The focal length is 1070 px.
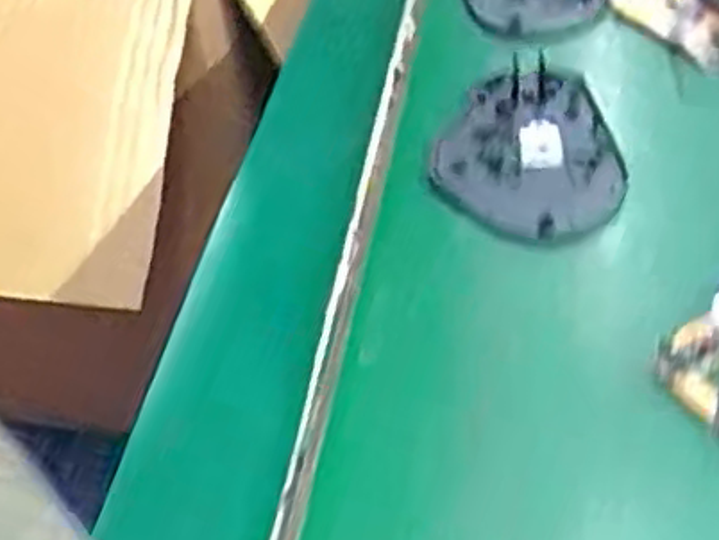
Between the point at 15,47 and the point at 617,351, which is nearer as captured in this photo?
the point at 617,351

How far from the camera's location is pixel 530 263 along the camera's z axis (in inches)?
15.99

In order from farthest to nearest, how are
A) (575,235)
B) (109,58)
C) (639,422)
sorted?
(109,58), (639,422), (575,235)

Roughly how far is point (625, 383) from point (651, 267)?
53mm

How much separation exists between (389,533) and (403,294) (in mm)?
127

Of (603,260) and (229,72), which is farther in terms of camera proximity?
(229,72)

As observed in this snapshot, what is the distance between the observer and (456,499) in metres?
0.480

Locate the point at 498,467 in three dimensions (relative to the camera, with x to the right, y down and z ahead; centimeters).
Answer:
(6.1, 8.7, 46.7)

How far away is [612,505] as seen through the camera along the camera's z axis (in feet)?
1.487

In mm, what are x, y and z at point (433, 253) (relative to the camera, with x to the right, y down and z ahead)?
(29, -7, 418)

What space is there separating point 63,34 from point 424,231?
0.258 metres

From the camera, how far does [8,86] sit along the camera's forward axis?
590 millimetres

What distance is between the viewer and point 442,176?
421mm

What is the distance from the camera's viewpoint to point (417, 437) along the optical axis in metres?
0.476

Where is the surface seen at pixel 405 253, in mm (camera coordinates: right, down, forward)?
(18, -7, 425)

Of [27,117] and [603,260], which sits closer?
[603,260]

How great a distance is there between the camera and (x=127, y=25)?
545 millimetres

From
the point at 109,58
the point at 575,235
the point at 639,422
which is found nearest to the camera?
the point at 575,235

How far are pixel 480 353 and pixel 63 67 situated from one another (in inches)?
11.01

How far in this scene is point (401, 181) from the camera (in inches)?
16.89

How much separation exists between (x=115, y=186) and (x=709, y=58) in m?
0.319

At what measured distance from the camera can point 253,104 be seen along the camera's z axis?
1.999 ft

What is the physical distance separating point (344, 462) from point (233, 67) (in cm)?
23.6
